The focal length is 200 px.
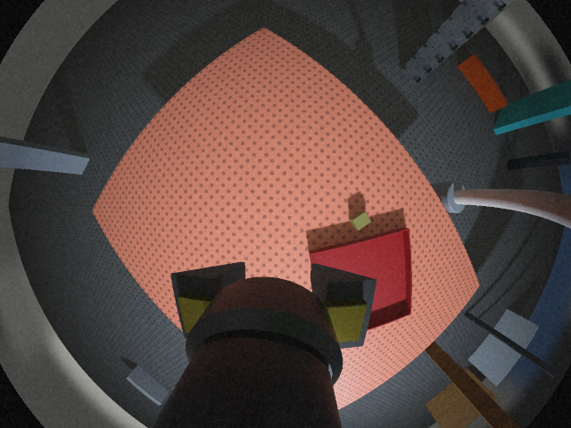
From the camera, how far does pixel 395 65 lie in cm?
109.7

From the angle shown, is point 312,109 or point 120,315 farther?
point 120,315

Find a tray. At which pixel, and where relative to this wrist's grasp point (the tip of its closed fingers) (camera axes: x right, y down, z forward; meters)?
[379,266], offset (0.234, 0.078, 0.273)

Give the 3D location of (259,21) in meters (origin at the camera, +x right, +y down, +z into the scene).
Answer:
(-0.212, -1.551, 1.079)

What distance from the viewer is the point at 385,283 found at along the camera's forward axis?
44.0 centimetres

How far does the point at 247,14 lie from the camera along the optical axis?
107.2 cm

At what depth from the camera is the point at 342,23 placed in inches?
42.32

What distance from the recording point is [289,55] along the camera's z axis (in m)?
0.409

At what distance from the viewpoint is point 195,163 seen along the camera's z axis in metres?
0.427

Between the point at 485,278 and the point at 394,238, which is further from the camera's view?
the point at 485,278

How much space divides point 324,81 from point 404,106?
112.9 cm

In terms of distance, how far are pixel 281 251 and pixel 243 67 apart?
47.0 cm

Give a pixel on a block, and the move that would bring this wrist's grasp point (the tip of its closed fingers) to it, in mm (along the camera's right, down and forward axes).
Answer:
(359,220), offset (164, -34, 241)

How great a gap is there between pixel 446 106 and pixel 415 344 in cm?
173.0

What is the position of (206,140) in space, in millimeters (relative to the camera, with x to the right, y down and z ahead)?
(-185, -173, 424)

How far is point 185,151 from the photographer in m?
0.425

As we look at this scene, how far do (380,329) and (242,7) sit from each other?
2.322 m

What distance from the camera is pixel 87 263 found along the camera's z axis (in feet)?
3.951

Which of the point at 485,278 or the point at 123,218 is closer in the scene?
the point at 123,218
